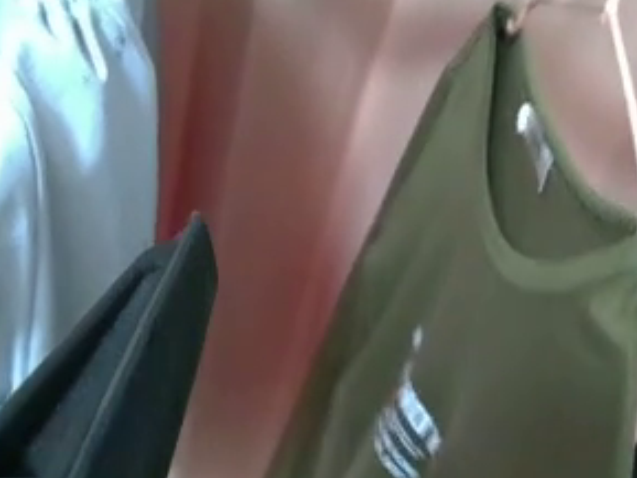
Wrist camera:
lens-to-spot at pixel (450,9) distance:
52.3 centimeters
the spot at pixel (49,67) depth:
25.1 centimeters
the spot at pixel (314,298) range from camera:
73.2 centimeters
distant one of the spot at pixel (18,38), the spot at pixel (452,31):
The spot at pixel (452,31)
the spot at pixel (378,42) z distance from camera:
55.2 centimeters
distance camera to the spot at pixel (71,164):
24.7 centimeters
